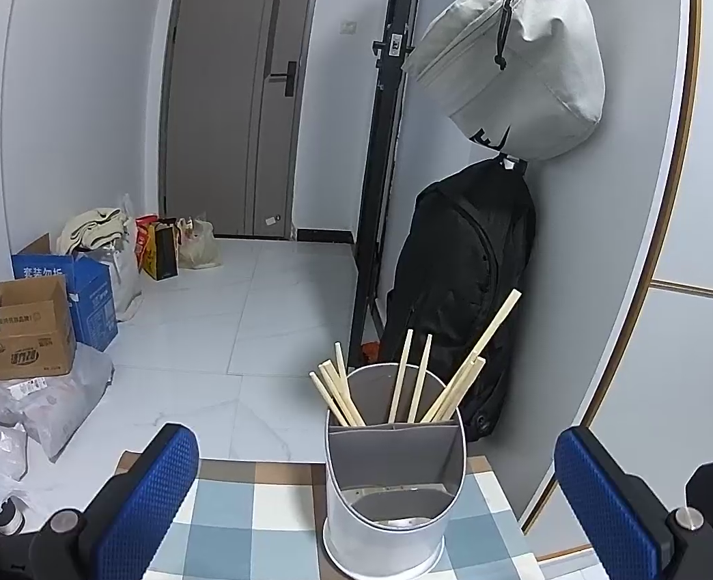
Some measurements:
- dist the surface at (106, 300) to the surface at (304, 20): 1.86 meters
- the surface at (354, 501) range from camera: 0.29 meters
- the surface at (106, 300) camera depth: 1.28 meters
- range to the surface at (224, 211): 2.49 meters
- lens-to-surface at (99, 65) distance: 1.42 meters
